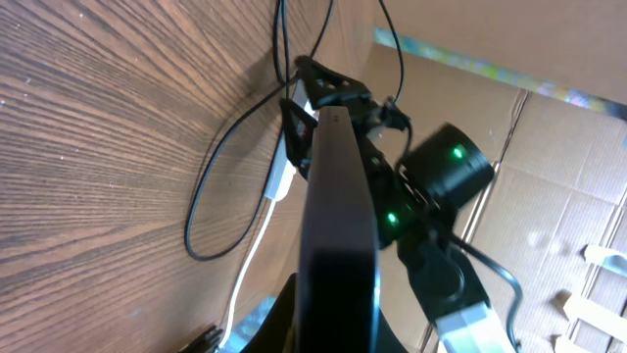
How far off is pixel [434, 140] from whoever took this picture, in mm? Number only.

299

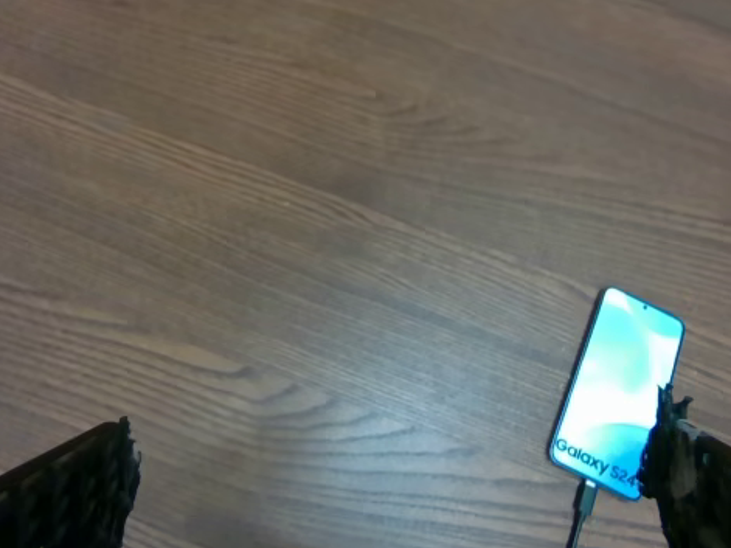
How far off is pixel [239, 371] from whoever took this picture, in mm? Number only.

377

